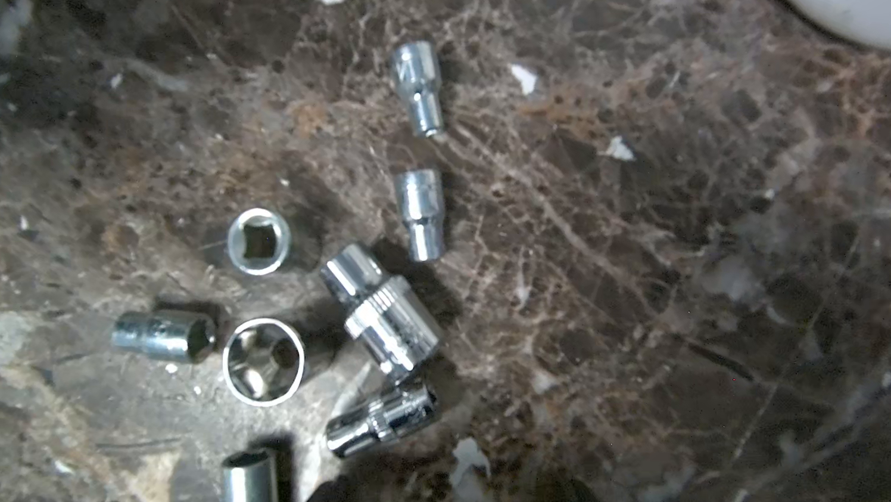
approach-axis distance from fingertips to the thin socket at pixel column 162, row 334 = 0.01 m
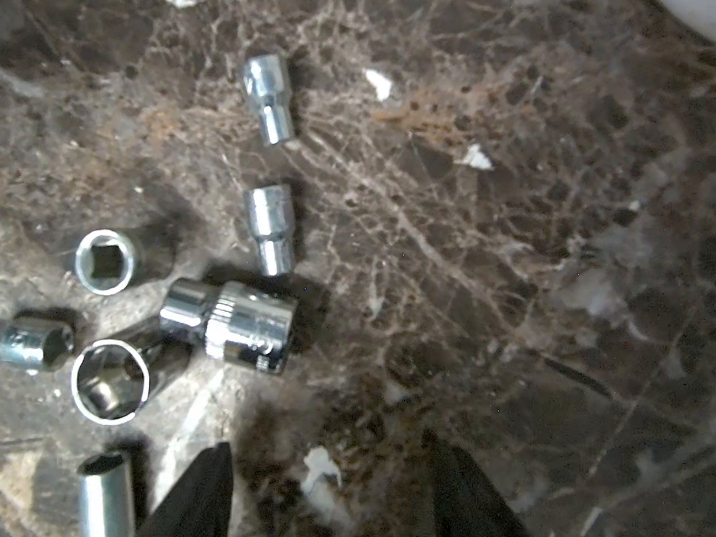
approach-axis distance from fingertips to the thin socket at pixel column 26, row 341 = 0.01 m
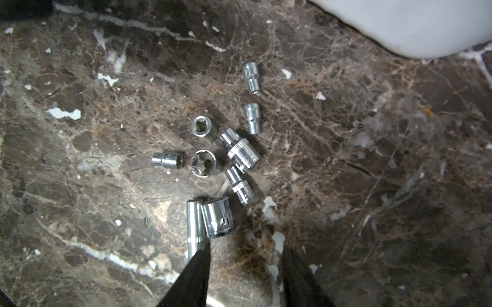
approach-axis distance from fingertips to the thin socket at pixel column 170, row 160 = 0.04 m
